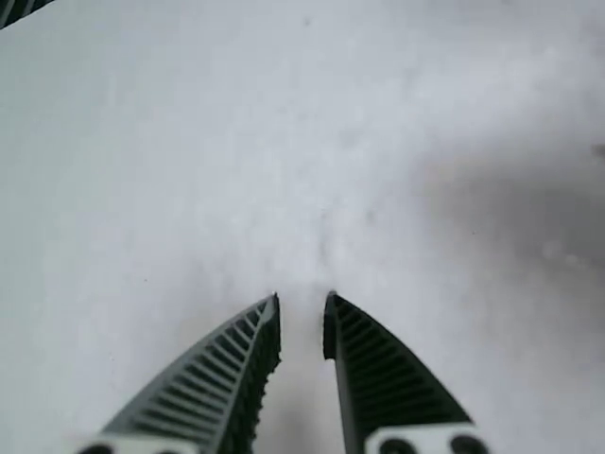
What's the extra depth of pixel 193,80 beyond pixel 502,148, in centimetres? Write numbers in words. ten centimetres
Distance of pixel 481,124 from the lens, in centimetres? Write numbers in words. seventeen centimetres
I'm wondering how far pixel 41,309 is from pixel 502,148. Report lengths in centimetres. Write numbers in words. twenty-five centimetres
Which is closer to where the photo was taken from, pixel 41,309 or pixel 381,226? pixel 381,226
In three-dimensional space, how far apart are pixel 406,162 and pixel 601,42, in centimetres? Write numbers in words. eight centimetres
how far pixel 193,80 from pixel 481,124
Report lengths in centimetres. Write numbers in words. seventeen centimetres
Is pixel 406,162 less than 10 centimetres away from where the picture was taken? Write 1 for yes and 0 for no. 0
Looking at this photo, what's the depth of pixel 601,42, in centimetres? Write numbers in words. sixteen centimetres
